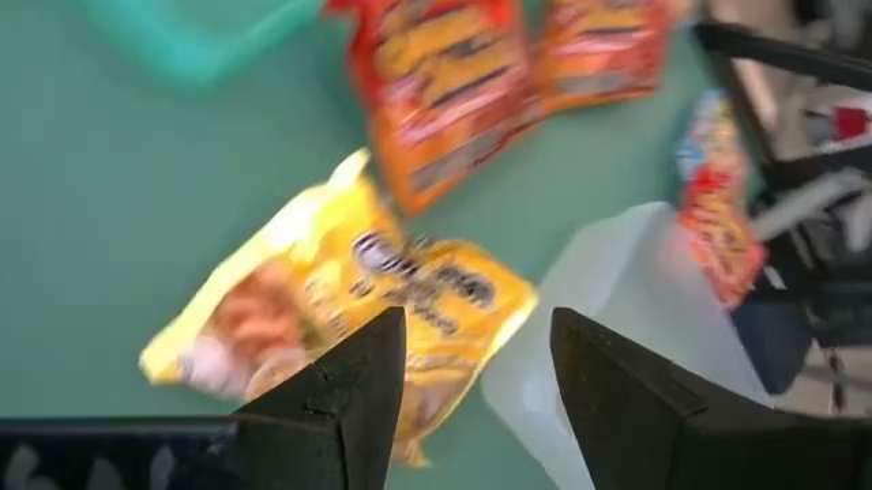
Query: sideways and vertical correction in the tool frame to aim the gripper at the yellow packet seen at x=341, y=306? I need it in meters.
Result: 0.050 left / 0.027 down
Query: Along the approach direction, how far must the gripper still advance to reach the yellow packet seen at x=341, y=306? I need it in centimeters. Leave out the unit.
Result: 6.3
